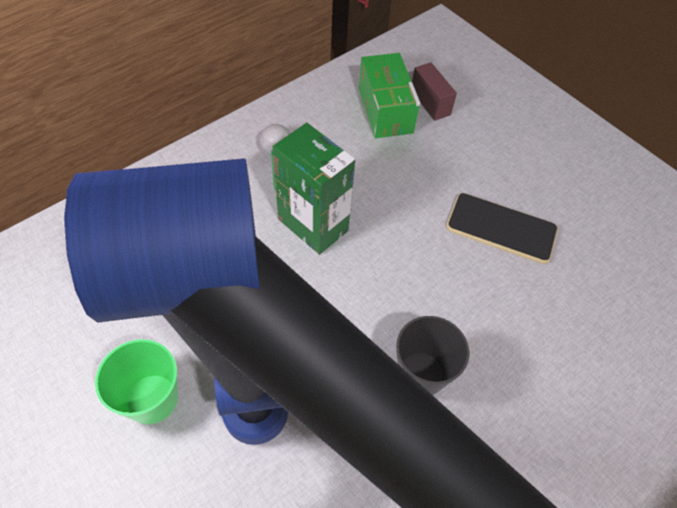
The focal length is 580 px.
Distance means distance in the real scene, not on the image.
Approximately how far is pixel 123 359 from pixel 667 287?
0.75m

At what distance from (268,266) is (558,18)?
2.46 m

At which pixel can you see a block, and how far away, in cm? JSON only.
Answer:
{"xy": [433, 91], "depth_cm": 96.7}

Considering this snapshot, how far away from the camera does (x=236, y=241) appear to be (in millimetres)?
213

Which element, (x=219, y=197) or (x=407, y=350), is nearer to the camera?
(x=219, y=197)

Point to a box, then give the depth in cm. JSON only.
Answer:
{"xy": [388, 95], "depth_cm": 93.1}

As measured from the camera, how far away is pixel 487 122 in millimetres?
1005

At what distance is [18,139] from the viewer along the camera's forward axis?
116.7cm

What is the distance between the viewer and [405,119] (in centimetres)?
95.1

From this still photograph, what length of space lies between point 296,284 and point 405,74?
0.79 meters

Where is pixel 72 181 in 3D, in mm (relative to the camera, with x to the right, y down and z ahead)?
(-100, -27, 219)

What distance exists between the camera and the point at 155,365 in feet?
2.36

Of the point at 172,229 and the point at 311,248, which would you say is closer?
the point at 172,229

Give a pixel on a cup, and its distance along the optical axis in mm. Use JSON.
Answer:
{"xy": [432, 351], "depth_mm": 759}

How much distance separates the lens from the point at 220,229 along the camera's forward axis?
212 mm

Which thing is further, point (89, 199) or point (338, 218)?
point (338, 218)

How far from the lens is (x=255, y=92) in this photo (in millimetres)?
1528

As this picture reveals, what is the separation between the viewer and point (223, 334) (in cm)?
22.6

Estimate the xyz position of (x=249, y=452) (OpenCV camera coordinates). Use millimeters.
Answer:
(-107, 237, 697)

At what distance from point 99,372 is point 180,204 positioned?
1.698ft
